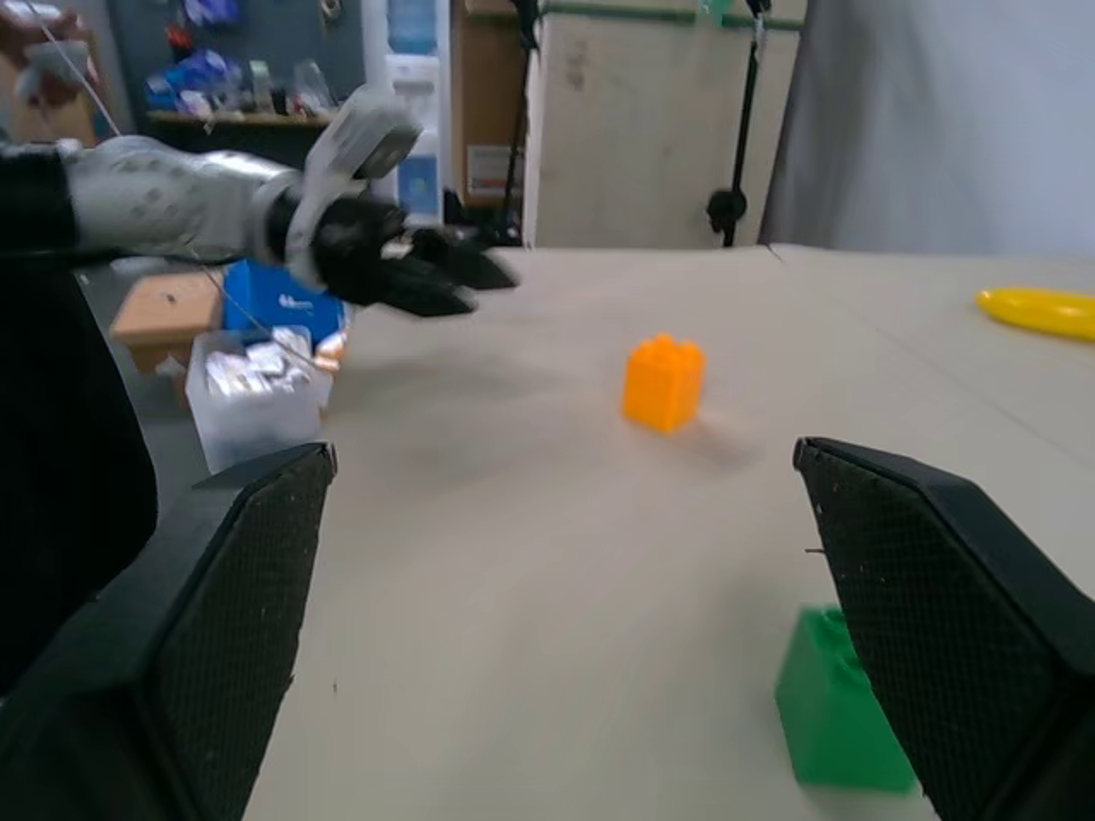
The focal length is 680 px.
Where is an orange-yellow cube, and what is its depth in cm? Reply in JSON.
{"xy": [662, 383], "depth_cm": 34.9}
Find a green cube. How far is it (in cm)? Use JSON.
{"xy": [842, 744], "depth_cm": 18.3}
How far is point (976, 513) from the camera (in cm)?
7.1
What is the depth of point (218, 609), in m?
0.064
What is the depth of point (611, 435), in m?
0.356
